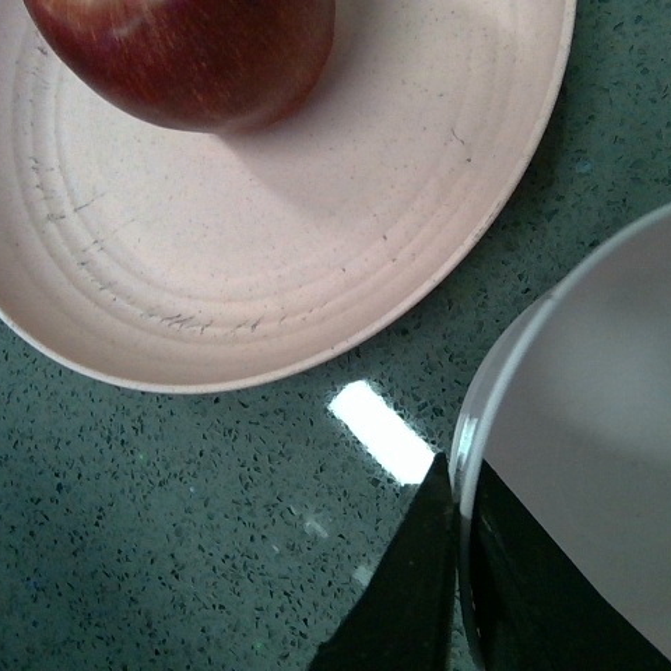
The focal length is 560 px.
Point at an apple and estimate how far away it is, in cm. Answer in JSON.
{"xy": [210, 66], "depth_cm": 13.8}
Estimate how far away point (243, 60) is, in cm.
14.4
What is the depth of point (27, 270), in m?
0.20
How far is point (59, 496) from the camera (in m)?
0.21
